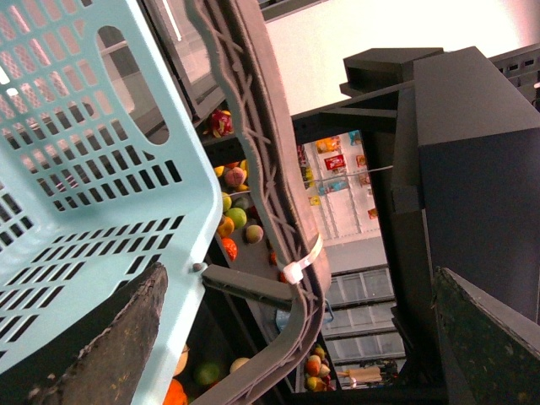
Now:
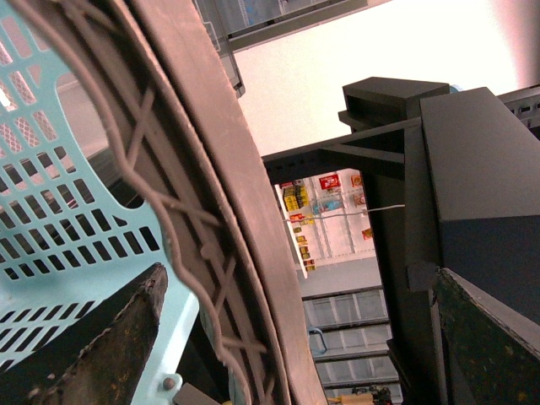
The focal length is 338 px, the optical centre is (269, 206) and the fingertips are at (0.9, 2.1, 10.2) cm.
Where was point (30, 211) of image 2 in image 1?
[75, 148]
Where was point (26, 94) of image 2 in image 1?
[72, 46]
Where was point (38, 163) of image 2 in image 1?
[82, 106]
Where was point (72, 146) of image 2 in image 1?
[109, 89]
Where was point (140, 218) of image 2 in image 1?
[166, 152]
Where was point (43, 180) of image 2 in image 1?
[86, 120]
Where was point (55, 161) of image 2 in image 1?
[95, 104]
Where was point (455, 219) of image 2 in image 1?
[430, 144]
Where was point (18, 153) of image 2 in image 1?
[65, 97]
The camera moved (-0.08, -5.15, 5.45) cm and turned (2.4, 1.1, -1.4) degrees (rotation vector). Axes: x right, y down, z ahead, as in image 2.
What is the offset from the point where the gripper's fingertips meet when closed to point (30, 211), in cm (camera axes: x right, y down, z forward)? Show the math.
Match in image 1: (75, 148)
Lens distortion: small
Corrected for the turn = (75, 148) rotated by (-2.4, -1.1, 1.4) degrees = (69, 157)
Parallax in y = 157 - 211 = -54 px
Pixels from centre = 157 - 206 = -49 px
Depth = (focal length × move down - pixels from centre × move ahead) / parallax = (338 × (-5.15) - (-49) × 5.45) / (-54) = (-1740.7 - (-267.05)) / (-54) = -1473.65 / (-54) = 27.3 cm
Right of the camera ≈ -19.6 cm
Down from the camera ≈ 0.4 cm
Offset = (right, down, depth) - fingertips = (-19.6, 0.4, 27.3) - (0.9, 2.1, 10.2) = (-20.5, -1.7, 17.1) cm
Between the fingers? no
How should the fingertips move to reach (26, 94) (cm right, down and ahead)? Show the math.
Match in image 1: (72, 46)
Lens distortion: small
Corrected for the turn = (72, 46) rotated by (-2.4, -1.1, 1.4) degrees = (71, 57)
Parallax in x = 71 - 26 = 45 px
Pixels from centre = 71 - 269 = -198 px
Depth = (focal length × move right - pixels from centre × move ahead) / parallax = (338 × (-0.08) - (-198) × 5.45) / 45 = (-27.04 - (-1079.1)) / 45 = 1052.06 / 45 = 23.4 cm
Right of the camera ≈ -17.1 cm
Down from the camera ≈ -7.8 cm
Offset = (right, down, depth) - fingertips = (-17.1, -7.8, 23.4) - (0.9, 2.1, 10.2) = (-18.0, -9.9, 13.2) cm
Between the fingers? no
